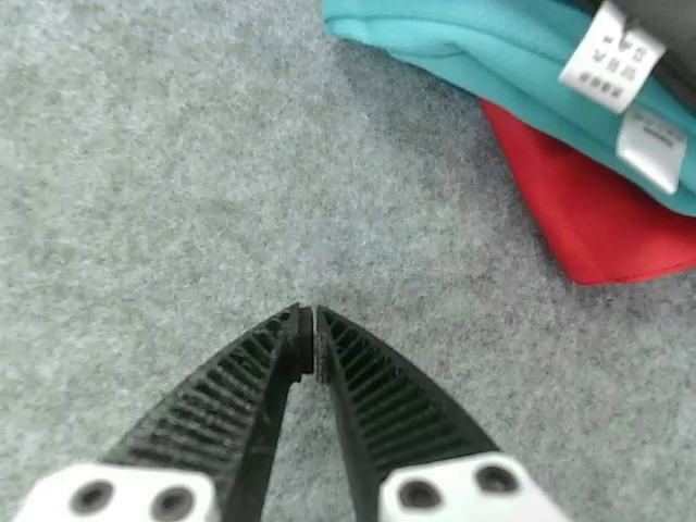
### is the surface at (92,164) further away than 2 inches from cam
Yes.

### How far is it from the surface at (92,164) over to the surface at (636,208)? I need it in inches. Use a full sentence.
The distance of the surface at (92,164) from the surface at (636,208) is about 5 inches.

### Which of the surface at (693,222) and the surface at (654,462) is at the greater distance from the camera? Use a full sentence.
From the camera's viewpoint, the farther of the surface at (693,222) and the surface at (654,462) is the surface at (654,462).

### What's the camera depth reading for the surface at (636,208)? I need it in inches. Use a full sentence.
From where the picture was taken, the surface at (636,208) is about 5 inches away.

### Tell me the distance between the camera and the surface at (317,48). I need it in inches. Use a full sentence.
The camera depth at the surface at (317,48) is 5 inches.

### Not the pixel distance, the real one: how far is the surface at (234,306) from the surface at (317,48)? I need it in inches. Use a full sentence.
Between the surface at (234,306) and the surface at (317,48), the distance is 3 inches.

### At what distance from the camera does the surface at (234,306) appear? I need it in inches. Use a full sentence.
From the lens, the surface at (234,306) is about 5 inches away.

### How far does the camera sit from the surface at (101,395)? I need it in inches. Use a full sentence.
From the viewpoint of this photo, the surface at (101,395) is 5 inches away.

